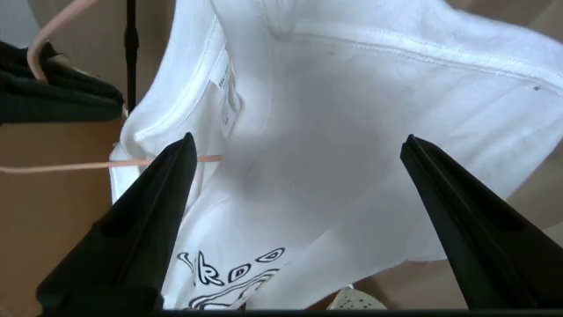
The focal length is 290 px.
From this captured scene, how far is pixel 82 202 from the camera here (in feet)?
3.900

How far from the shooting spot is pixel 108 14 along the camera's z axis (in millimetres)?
995

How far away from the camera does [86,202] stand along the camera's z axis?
3.917 feet

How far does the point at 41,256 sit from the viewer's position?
40.42 inches

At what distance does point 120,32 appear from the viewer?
3.362ft

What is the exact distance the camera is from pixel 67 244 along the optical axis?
1.075 m

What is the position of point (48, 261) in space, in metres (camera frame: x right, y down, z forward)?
(-0.845, 0.377, 1.028)

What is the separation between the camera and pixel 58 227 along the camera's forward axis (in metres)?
1.103

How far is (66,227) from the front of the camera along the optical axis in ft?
3.649

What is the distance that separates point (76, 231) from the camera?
1113mm
